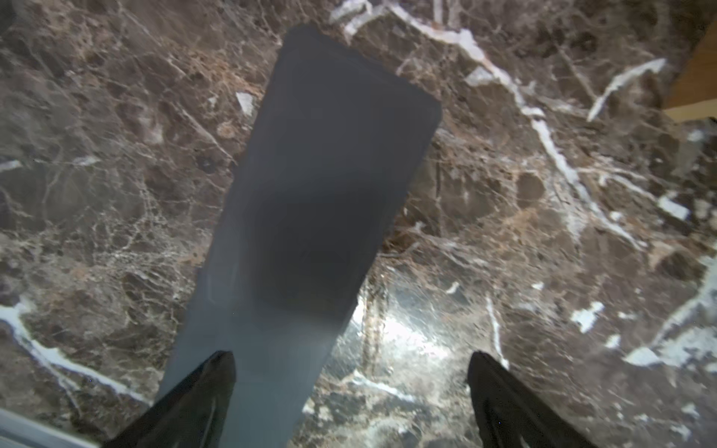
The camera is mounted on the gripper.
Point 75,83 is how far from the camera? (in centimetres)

Looks like 11.9 cm.

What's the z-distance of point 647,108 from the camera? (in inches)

It's about 4.9 in away.

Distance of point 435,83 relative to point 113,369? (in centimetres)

Around 23.0 cm.

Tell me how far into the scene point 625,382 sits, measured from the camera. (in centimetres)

Point 625,382 sits about 15.3 cm away.

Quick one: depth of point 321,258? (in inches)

That's 4.2 in.

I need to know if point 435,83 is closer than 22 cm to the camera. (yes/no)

yes

